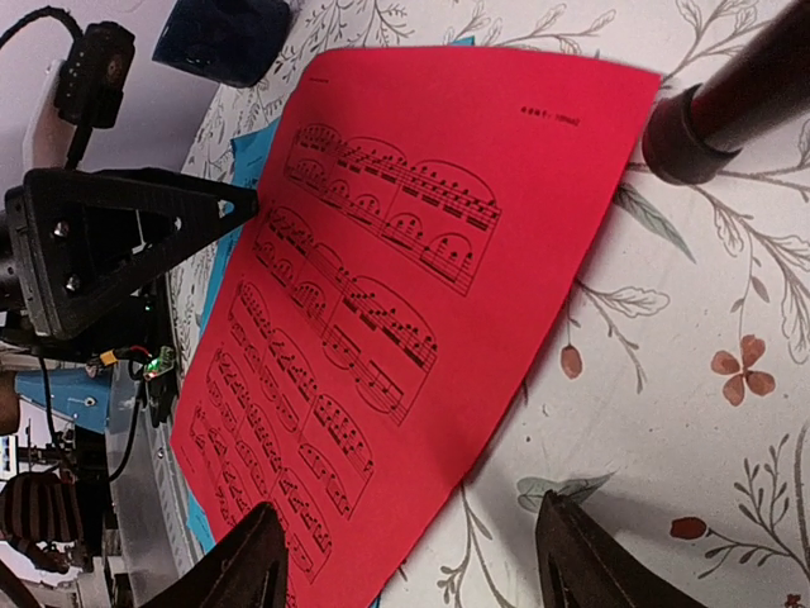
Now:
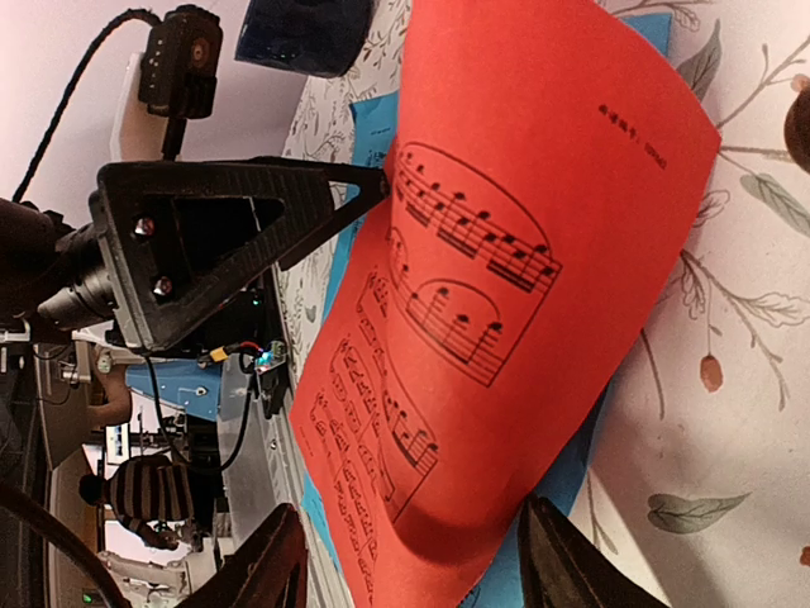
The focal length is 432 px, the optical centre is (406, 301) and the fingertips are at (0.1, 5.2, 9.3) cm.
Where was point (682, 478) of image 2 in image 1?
[549, 460]
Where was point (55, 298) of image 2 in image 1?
out of view
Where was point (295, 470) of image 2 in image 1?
[181, 480]
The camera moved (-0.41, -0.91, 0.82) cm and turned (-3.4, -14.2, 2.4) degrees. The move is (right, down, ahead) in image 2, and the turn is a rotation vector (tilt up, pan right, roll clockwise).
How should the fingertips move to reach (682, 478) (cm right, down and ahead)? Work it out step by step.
In image 1: (549, 460)
Lens distortion: too large to triangulate
Depth: about 8.1 cm
Right of the camera: about 6.5 cm
Down from the camera: about 4.2 cm
From the fingertips = (right, down, depth) - fingertips = (6.5, 4.2, 8.1) - (0.1, 5.2, 9.3) = (6.4, -1.0, -1.2) cm
Between the fingers? no
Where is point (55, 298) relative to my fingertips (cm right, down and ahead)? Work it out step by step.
In image 1: out of view, so can't triangulate
Depth: about 17.9 cm
Right of the camera: about -19.0 cm
Down from the camera: about -0.2 cm
From the fingertips = (right, down, depth) - fingertips = (-19.0, -0.2, 17.9) - (0.1, 5.2, 9.3) = (-19.1, -5.4, 8.6) cm
Between the fingers? no
